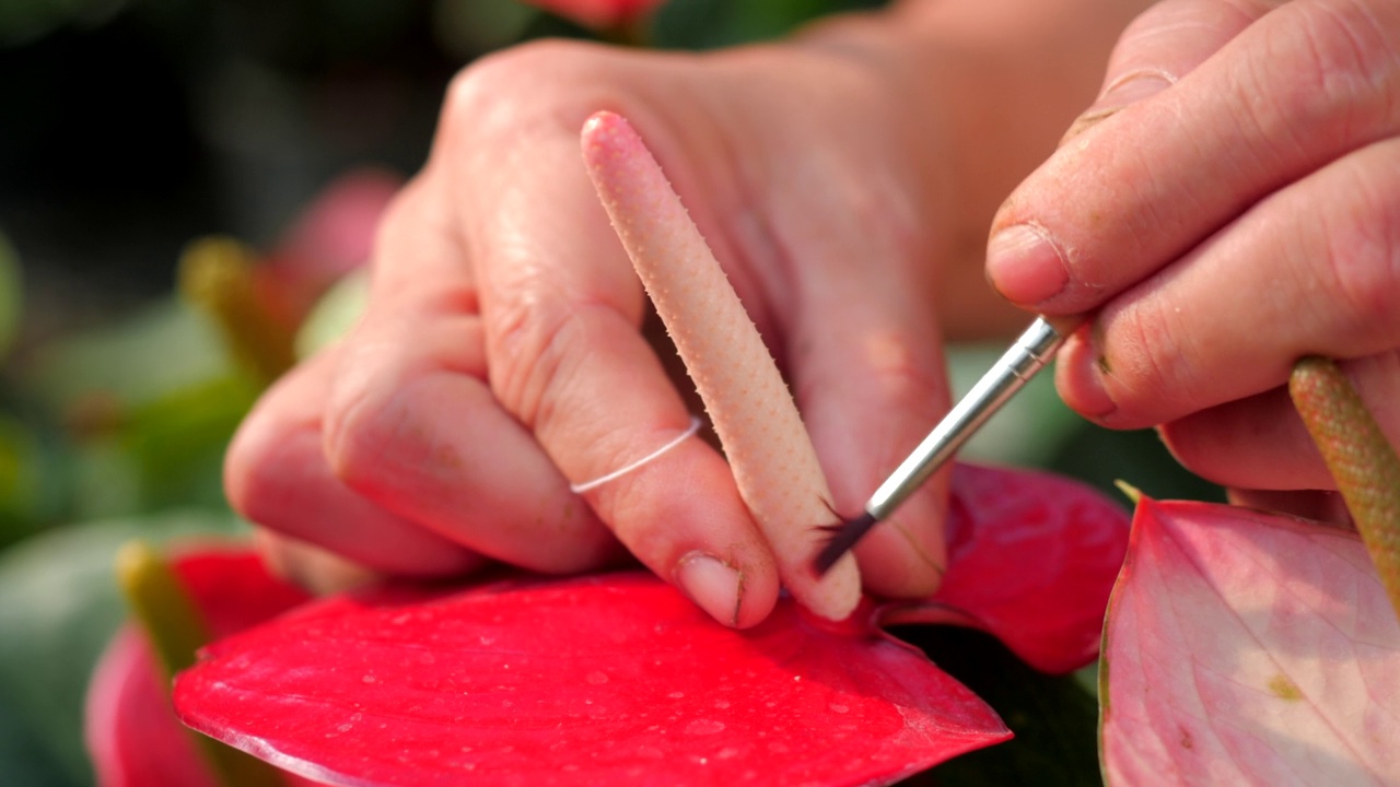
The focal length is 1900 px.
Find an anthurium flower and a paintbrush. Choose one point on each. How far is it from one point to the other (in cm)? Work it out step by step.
Anthurium flower: pixel (656, 671), depth ≈ 23.5 cm
Paintbrush: pixel (948, 434), depth ≈ 25.0 cm
Offset across the image ≈ 4.8 cm
Depth offset = 25.0 − 23.5 = 1.5 cm
Distance = √(offset across the image² + depth offset²) = √(4.8² + 1.5²) = 5.0 cm
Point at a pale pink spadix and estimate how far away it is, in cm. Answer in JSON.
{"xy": [721, 364], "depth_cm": 23.3}
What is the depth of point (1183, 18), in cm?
24.7
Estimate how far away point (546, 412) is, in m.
0.28
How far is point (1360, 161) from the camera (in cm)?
21.8
